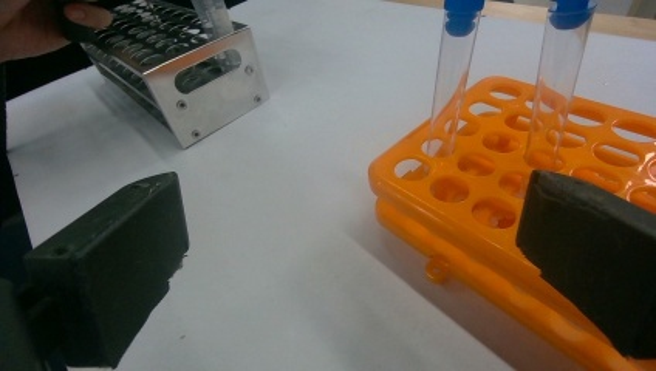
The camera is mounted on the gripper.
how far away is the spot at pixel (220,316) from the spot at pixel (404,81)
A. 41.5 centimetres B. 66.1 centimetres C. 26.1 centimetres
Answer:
C.
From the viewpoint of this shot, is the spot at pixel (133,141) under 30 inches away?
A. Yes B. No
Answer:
A.
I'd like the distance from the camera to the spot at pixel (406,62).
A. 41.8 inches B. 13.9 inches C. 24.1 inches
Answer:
B.
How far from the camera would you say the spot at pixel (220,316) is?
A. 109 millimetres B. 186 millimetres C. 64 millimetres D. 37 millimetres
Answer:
B.
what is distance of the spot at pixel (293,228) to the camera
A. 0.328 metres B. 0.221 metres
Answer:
B.
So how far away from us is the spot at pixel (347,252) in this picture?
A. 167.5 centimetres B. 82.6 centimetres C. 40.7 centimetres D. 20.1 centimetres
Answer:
D.
